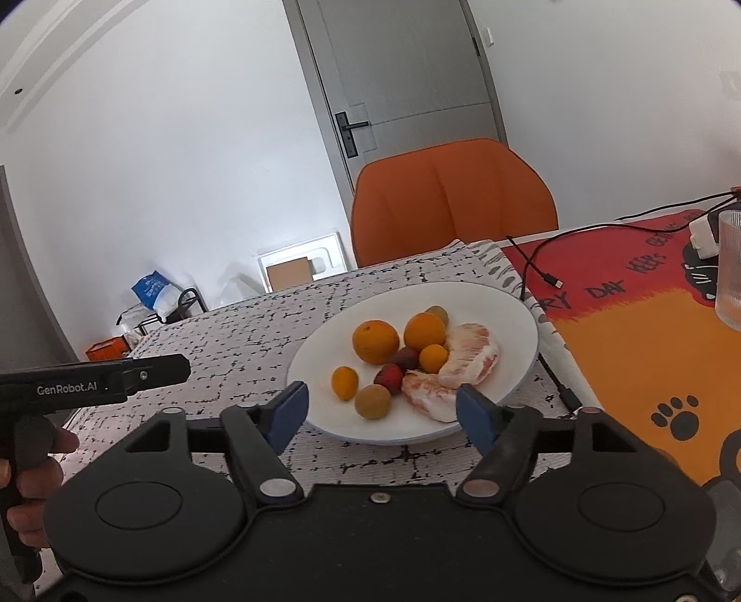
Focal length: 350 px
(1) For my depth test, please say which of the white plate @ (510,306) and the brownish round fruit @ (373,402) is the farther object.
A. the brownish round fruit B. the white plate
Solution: B.
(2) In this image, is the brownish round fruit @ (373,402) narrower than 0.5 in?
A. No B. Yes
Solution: A.
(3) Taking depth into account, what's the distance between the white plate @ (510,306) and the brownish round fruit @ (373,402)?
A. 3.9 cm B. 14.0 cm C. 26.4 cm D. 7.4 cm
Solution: B.
